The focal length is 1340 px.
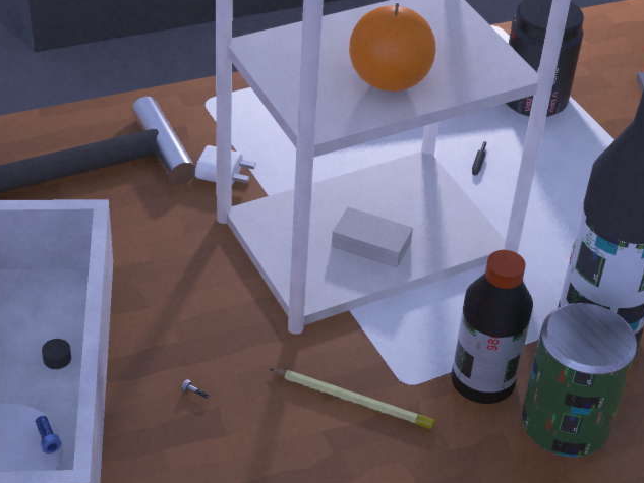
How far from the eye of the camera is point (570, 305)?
41.45 inches

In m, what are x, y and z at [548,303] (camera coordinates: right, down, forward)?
(0.205, 0.056, 1.207)

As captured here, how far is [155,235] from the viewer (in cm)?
124.7

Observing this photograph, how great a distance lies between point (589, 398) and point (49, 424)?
0.422 metres

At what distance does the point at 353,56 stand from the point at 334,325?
0.247 metres

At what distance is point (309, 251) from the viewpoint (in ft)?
4.015

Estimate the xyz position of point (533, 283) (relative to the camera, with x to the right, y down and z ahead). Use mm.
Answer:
(194, 38, 1225)

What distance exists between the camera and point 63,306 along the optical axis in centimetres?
117.2

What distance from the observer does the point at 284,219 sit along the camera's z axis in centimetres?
125.4

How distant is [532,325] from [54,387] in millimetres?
416

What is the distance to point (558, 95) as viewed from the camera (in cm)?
138.3

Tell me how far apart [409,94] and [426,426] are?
0.271m

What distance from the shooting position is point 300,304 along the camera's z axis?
3.743ft

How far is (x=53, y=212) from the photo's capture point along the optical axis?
3.796 ft

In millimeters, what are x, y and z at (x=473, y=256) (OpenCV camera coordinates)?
(139, 14, 1230)

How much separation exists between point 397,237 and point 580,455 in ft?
0.865

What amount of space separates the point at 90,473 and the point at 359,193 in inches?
17.25

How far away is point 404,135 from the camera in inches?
54.01
